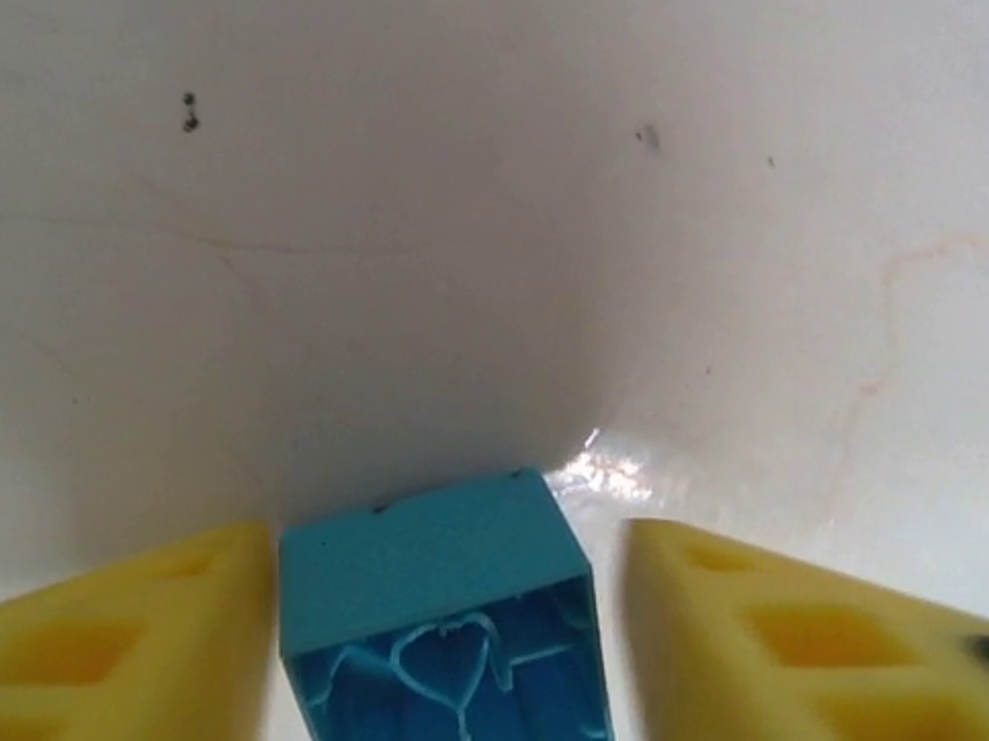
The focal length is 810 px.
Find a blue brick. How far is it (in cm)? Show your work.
Location: (443, 674)
Opposite edges: (280, 651), (595, 610)
Apparent size = sqrt((595 - 280)^2 + (651 - 610)^2) = 318 px
True size ≈ 3.4 cm
Distance from the camera = focal length * true size / apparent size = 810 * 3.4 / 318 = 8.7 cm
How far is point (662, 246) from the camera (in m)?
0.096
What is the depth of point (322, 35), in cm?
8.1
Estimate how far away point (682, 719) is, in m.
0.068
